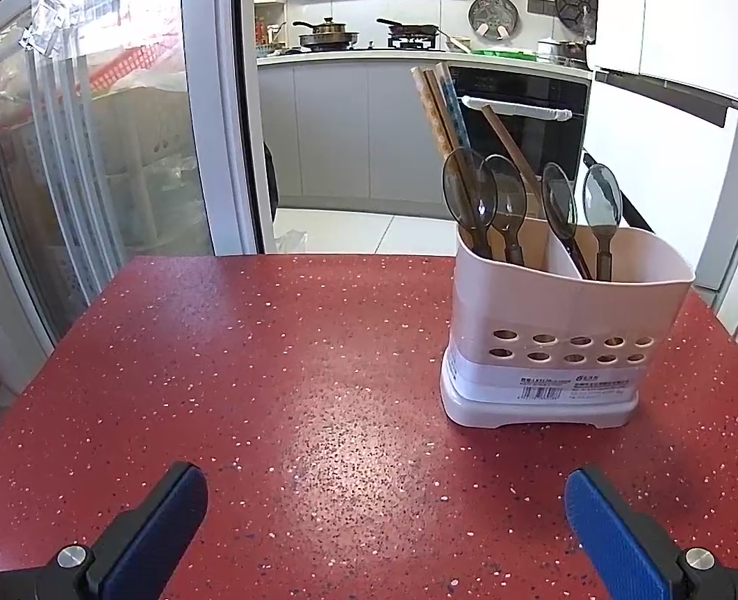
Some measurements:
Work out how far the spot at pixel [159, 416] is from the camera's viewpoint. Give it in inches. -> 12.0 inches
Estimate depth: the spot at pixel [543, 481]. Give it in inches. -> 9.8 inches
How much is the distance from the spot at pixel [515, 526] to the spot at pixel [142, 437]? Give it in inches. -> 10.8 inches
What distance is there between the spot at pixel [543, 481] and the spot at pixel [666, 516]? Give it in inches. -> 3.8 inches
